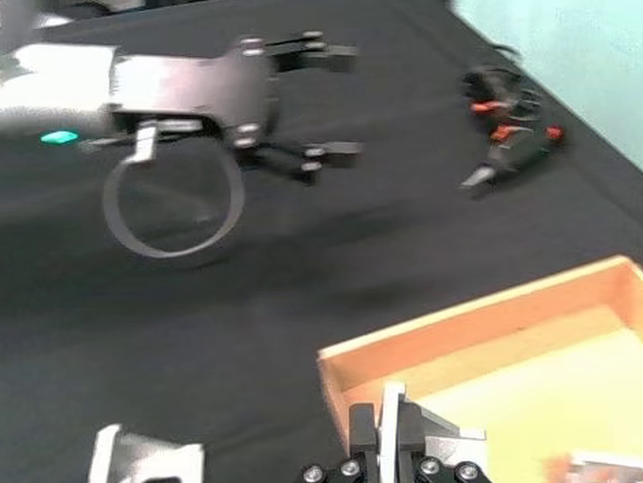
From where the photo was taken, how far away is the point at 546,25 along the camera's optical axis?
34.47 inches

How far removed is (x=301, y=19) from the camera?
2.099 feet

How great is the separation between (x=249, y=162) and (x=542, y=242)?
0.722 ft

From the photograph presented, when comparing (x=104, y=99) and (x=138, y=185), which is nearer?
(x=104, y=99)

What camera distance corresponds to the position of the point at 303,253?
0.39 m

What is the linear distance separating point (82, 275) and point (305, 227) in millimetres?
160

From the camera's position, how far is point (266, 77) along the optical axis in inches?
13.12

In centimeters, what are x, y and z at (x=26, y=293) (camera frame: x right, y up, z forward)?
(-20.0, -3.5, 37.3)

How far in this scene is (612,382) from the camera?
0.31m

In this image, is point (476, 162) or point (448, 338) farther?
point (476, 162)

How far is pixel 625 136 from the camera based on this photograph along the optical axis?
779 millimetres

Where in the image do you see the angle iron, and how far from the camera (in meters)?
(393, 426), 0.146 meters

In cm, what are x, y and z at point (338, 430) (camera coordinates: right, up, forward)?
(1.0, -10.4, 29.9)

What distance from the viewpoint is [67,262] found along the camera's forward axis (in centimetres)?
39.1

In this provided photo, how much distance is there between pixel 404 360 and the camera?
1.038 ft

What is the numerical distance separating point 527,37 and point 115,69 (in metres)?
0.82

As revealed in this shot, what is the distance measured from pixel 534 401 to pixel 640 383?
66 mm
